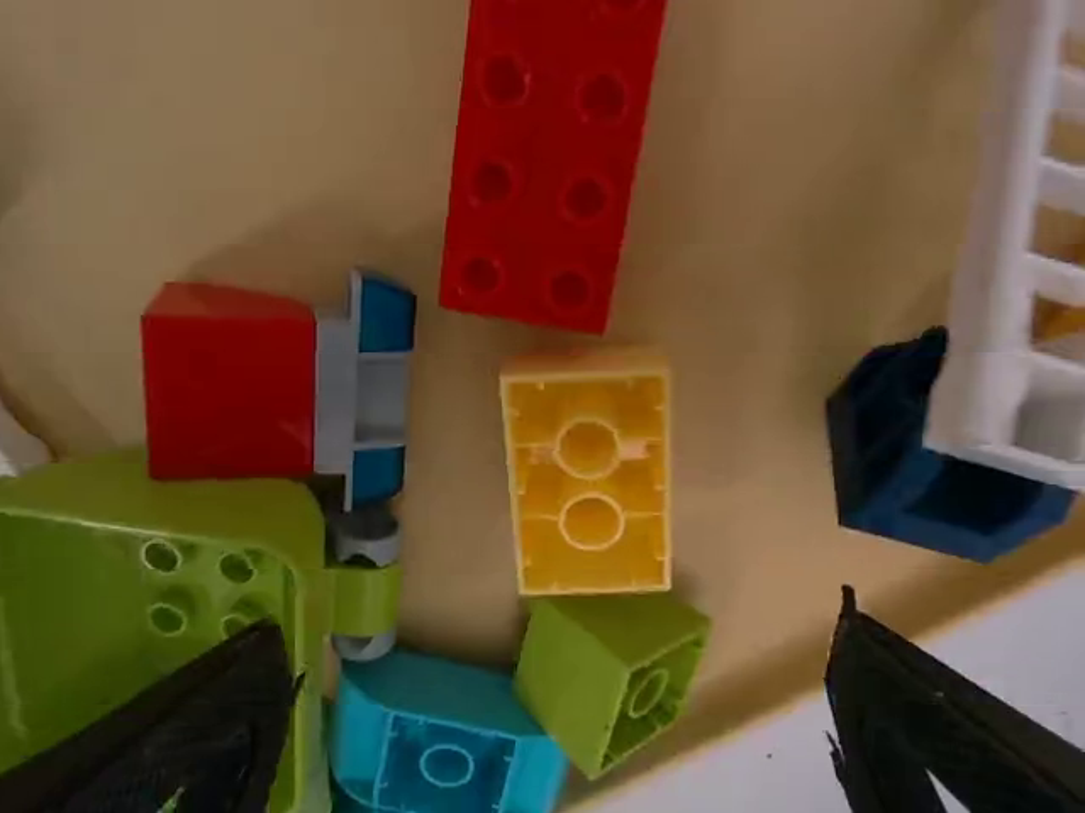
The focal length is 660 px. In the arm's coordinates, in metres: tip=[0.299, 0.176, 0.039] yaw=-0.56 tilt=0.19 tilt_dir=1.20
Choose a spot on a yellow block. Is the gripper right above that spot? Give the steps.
Yellow block: pixel (590, 536)
Where the gripper would land: (566, 527)
Gap right in the image: about 0.005 m
Gap up in the image: about -0.002 m
Image right, in the arm's axes = (cos(yaw), sin(yaw)) = (cos(-0.56), sin(-0.56)) = (0.847, -0.531)
Image up, in the arm's axes = (-sin(yaw), cos(yaw)) = (0.531, 0.847)
Move = gap right * image right + gap up * image up = 0.005 * (0.847, -0.531) + (-0.002) * (0.531, 0.847) = (0.003, -0.004) m
Goal = tip + move = (0.299, 0.176) + (0.003, -0.004) = (0.302, 0.172) m
Length of the move = sqrt(0.003^2 + (-0.004)^2) = 0.005 m
Lined up (within 0.02 m)? 0.005 < 0.02, so yes
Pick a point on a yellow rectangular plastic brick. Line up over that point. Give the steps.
Yellow rectangular plastic brick: pixel (590, 483)
Where the gripper would land: (566, 527)
Gap right in the image: about 0.006 m
Gap up in the image: about 0.010 m
Image right, in the arm's axes = (cos(yaw), sin(yaw)) = (cos(-0.56), sin(-0.56)) = (0.847, -0.531)
Image up, in the arm's axes = (-sin(yaw), cos(yaw)) = (0.531, 0.847)
Move = gap right * image right + gap up * image up = 0.006 * (0.847, -0.531) + 0.010 * (0.531, 0.847) = (0.010, 0.005) m
Goal = tip + move = (0.299, 0.176) + (0.010, 0.005) = (0.309, 0.181) m
Length of the move = sqrt(0.010^2 + 0.005^2) = 0.011 m
Already lined up (within 0.02 m)? 0.011 < 0.02, so yes
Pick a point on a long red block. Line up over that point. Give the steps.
Long red block: pixel (546, 187)
Where the gripper would land: (566, 527)
Gap right in the image: about -0.003 m
Gap up in the image: about 0.065 m
Image right, in the arm's axes = (cos(yaw), sin(yaw)) = (cos(-0.56), sin(-0.56)) = (0.847, -0.531)
Image up, in the arm's axes = (-sin(yaw), cos(yaw)) = (0.531, 0.847)
Move = gap right * image right + gap up * image up = -0.003 * (0.847, -0.531) + 0.065 * (0.531, 0.847) = (0.032, 0.057) m
Goal = tip + move = (0.299, 0.176) + (0.032, 0.057) = (0.331, 0.233) m
Length of the move = sqrt(0.032^2 + 0.057^2) = 0.065 m
Already lined up (within 0.02 m)? 0.065 >= 0.02, so no
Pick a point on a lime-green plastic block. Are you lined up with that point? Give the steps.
Lime-green plastic block: pixel (587, 676)
Where the gripper would land: (566, 527)
Gap right in the image: about 0.005 m
Gap up in the image: about -0.035 m
Image right, in the arm's axes = (cos(yaw), sin(yaw)) = (cos(-0.56), sin(-0.56)) = (0.847, -0.531)
Image up, in the arm's axes = (-sin(yaw), cos(yaw)) = (0.531, 0.847)
Move = gap right * image right + gap up * image up = 0.005 * (0.847, -0.531) + (-0.035) * (0.531, 0.847) = (-0.014, -0.032) m
Goal = tip + move = (0.299, 0.176) + (-0.014, -0.032) = (0.285, 0.144) m
Length of the move = sqrt((-0.014)^2 + (-0.032)^2) = 0.035 m
Lined up (within 0.02 m)? 0.035 >= 0.02, so no
